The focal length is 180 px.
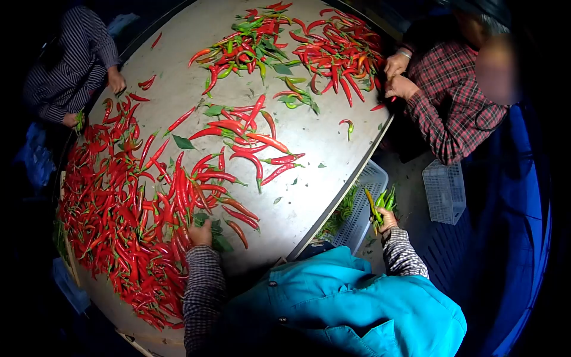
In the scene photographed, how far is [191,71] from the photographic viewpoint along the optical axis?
52.8 cm

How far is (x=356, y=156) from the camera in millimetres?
579

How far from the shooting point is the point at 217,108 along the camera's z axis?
1.701 ft

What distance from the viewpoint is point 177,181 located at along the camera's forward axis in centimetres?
48.6

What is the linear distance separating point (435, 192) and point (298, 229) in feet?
5.345

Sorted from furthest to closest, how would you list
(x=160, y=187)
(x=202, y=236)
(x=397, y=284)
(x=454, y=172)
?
(x=454, y=172)
(x=160, y=187)
(x=202, y=236)
(x=397, y=284)

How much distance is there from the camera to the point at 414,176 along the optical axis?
1498 mm

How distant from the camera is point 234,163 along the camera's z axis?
544 mm

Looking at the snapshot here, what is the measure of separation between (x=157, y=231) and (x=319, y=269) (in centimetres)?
52.1

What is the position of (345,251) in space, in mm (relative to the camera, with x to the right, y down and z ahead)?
(178, 218, 512)

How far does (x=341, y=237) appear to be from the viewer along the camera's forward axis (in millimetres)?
1188

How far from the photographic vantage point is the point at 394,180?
140.8cm

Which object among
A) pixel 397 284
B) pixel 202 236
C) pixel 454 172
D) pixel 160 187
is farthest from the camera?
pixel 454 172

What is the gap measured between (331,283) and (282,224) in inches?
13.09

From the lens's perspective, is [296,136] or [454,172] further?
[454,172]

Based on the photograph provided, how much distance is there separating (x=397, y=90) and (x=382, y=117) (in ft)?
0.537

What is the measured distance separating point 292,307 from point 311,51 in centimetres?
74.8

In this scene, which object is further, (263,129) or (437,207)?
(437,207)

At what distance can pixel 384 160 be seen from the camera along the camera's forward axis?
1445 mm

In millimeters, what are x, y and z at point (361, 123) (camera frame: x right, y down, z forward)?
(263, -204, 586)

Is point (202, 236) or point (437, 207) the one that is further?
point (437, 207)

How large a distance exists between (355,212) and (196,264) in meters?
1.081

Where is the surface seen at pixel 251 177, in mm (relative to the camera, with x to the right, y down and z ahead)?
(-108, -9, 544)
